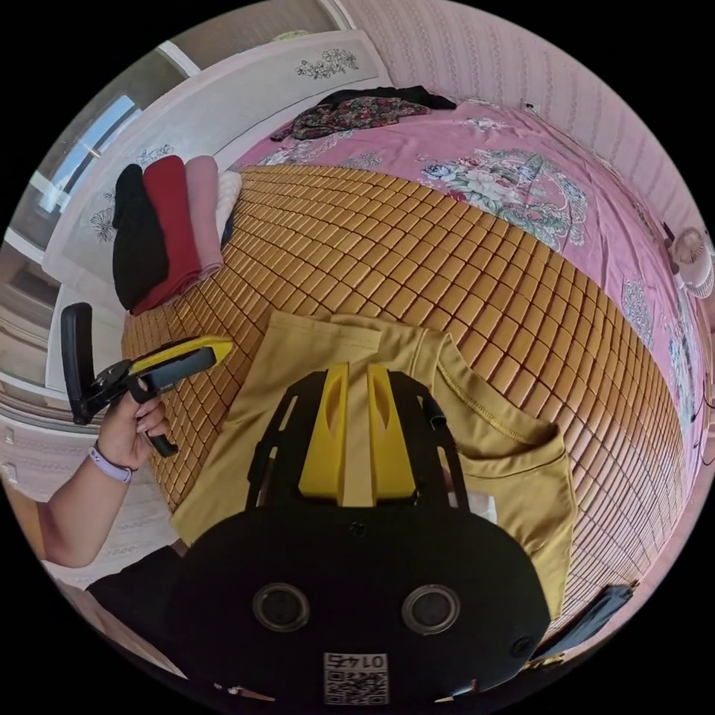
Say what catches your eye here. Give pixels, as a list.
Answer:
- small white sticker (355, 678)

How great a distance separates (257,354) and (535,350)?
0.349m

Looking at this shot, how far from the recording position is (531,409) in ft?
0.571

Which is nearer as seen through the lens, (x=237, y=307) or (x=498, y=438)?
(x=498, y=438)

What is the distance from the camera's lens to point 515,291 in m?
0.202

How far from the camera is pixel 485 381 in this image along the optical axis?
194 millimetres

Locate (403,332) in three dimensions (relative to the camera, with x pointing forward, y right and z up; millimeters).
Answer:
(226, 49, 36)

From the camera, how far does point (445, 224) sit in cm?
24.3

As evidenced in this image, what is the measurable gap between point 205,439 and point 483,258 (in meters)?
0.481

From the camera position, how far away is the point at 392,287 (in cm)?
24.0

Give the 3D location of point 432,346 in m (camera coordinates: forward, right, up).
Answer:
(0.216, 0.079, 0.019)

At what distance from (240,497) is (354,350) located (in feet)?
0.855

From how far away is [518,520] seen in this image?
15.0 cm

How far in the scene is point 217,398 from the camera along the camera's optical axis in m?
0.274

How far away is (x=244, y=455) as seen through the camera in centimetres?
24.3

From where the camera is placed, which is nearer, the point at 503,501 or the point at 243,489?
the point at 503,501

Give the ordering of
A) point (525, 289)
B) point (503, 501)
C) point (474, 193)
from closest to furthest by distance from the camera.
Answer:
point (503, 501)
point (525, 289)
point (474, 193)

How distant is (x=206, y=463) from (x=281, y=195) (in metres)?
0.548
